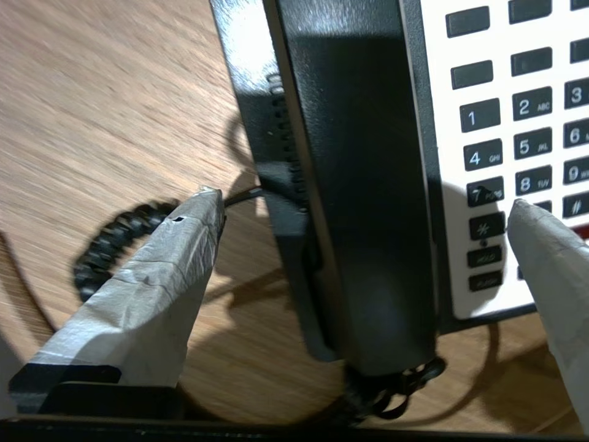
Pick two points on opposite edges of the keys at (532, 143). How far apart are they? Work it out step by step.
Actual size ≈ 1.6 cm
Edge pixels: (514, 147), (551, 139)
Size in pixels = √((551 − 514)² + (147 − 139)²) = 38 px
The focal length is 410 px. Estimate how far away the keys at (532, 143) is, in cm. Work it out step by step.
Distance = focal length × actual size / size in pixels = 410 × 1.6 / 38 = 17.3 cm
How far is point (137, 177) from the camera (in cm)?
19.7
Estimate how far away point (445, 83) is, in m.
0.16
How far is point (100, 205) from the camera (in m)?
0.20
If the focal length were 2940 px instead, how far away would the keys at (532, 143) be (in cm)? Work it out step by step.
Distance = focal length × actual size / size in pixels = 2940 × 1.6 / 38 = 123.8 cm
